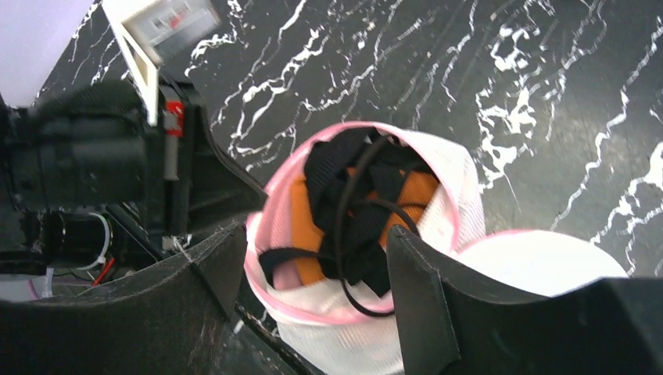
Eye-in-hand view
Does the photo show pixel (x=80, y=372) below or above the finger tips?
below
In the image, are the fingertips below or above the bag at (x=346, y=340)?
above
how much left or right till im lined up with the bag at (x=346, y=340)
right 0.7 in
